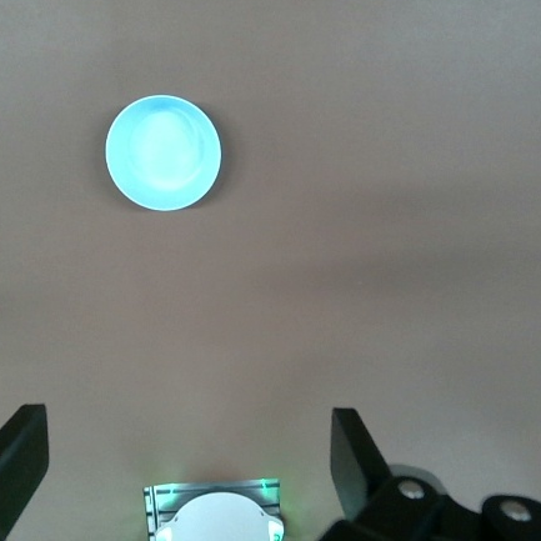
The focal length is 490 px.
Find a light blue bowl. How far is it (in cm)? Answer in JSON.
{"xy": [163, 141], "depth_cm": 54.1}
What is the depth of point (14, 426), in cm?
13.2
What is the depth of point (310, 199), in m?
0.570
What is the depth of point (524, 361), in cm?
65.3
